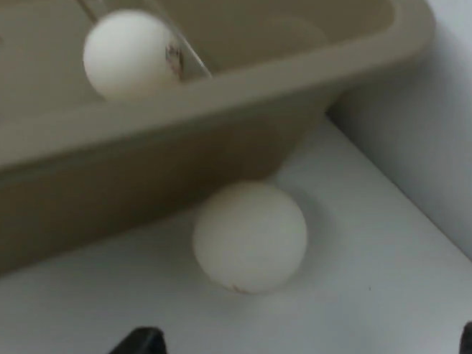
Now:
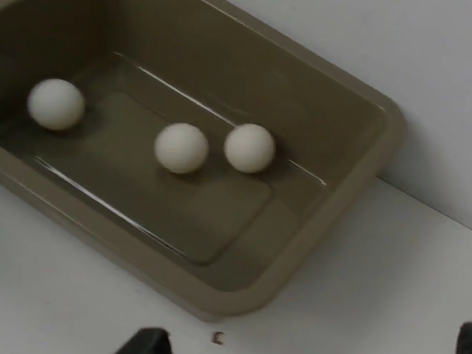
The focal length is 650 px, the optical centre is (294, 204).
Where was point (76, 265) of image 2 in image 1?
out of view
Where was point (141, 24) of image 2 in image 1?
out of view
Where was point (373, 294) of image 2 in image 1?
out of view
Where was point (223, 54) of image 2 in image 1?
out of view
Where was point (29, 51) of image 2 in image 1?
out of view
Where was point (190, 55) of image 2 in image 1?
out of view
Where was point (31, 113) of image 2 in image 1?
out of view
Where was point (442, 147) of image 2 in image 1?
out of view
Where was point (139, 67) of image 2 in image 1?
out of view
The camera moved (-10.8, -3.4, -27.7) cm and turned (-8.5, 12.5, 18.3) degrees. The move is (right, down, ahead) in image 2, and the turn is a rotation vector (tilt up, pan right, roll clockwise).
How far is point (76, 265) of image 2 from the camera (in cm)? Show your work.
Same point in image 1: out of view, so can't triangulate
Estimated depth ≈ 46.4 cm
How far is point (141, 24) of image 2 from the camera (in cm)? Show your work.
Same point in image 1: out of view, so can't triangulate
Estimated depth ≈ 56.2 cm
